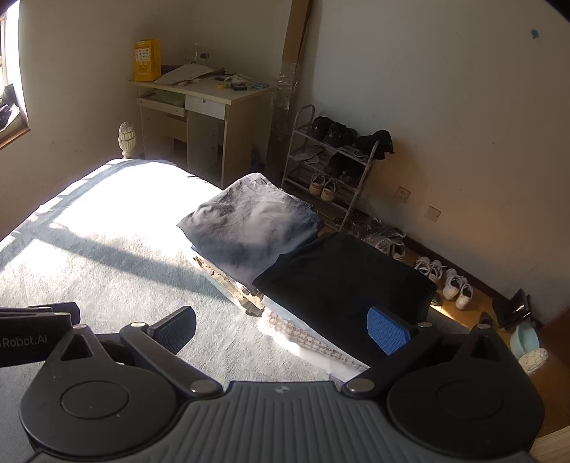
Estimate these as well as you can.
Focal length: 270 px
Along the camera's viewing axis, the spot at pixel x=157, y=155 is six feet out.
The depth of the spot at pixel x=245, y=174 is six feet.
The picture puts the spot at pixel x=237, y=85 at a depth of four feet.
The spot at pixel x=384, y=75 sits four feet from the camera.
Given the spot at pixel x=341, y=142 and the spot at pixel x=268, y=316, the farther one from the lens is the spot at pixel x=341, y=142.
